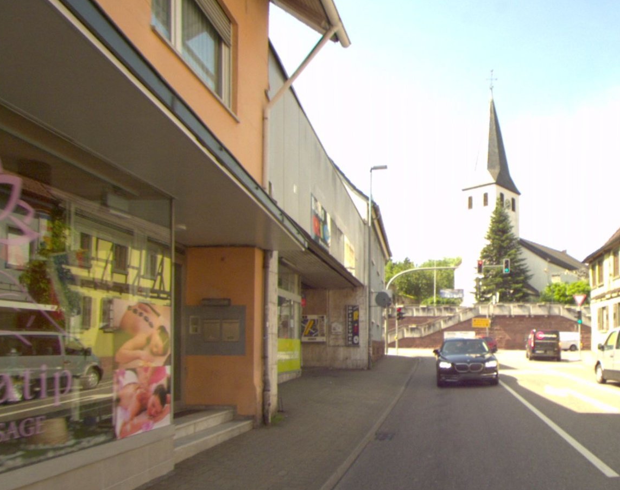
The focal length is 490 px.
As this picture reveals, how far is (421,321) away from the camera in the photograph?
188 feet

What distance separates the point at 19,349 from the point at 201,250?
2.70 meters

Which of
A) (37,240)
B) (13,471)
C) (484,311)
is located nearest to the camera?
(13,471)

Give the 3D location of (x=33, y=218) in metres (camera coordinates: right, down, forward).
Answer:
(-2.46, -0.16, 5.78)

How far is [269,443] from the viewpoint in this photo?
7.21 metres

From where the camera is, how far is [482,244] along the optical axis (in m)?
67.6

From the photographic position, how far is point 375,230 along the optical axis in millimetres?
24114

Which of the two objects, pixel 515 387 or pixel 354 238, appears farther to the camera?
pixel 354 238

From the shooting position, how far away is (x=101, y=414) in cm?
460

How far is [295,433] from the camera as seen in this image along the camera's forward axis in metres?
7.91

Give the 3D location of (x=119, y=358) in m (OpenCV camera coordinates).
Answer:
(-1.58, 1.03, 4.88)

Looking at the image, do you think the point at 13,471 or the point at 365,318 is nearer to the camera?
the point at 13,471

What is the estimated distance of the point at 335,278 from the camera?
16.6 metres

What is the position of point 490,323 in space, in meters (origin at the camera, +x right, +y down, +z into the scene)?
(19.81, 8.19, 51.85)

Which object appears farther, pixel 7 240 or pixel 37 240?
pixel 37 240

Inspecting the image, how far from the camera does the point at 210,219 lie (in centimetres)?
826

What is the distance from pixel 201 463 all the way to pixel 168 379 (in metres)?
1.71

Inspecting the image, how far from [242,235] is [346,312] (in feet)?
42.8

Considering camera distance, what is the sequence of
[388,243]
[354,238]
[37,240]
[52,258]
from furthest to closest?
1. [388,243]
2. [354,238]
3. [52,258]
4. [37,240]

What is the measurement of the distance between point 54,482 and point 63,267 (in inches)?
128

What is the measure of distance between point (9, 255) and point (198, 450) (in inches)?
109

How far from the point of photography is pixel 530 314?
50.9 meters

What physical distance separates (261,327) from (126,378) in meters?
3.32
